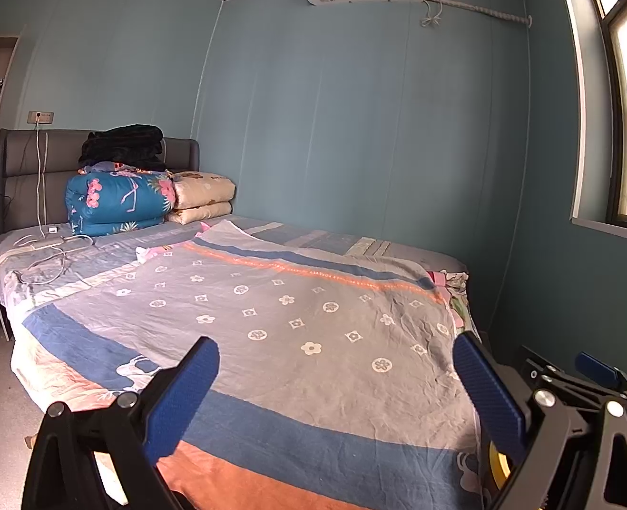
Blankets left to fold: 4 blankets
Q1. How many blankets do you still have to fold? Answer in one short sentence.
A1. I still have 4 blankets to fold.

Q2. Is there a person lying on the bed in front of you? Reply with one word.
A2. No

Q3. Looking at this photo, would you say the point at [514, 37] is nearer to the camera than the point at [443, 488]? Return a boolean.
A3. False

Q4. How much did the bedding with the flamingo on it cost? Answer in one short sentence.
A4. I can't tell its price from the picture.

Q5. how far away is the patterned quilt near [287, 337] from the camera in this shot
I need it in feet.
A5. The camera is 2.2 feet from the patterned quilt near [287, 337].

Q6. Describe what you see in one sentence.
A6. A bed with a grey, blue and orange patterned cover stands in a room with blue-green walls, with folded bedding piled near the headboard and dark gripper parts in the foreground.

